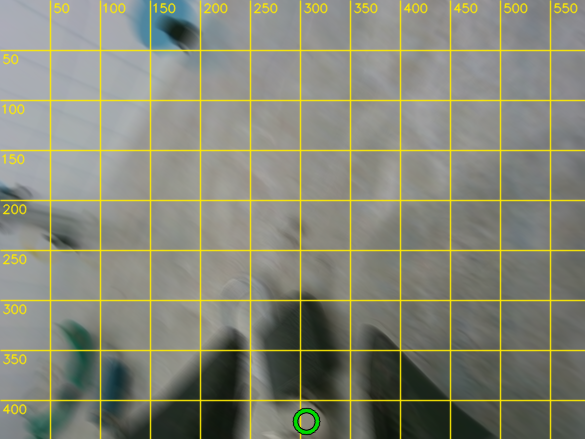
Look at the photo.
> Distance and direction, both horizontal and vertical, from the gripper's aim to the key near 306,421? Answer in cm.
Right: 0.1 cm, down: 3.6 cm.
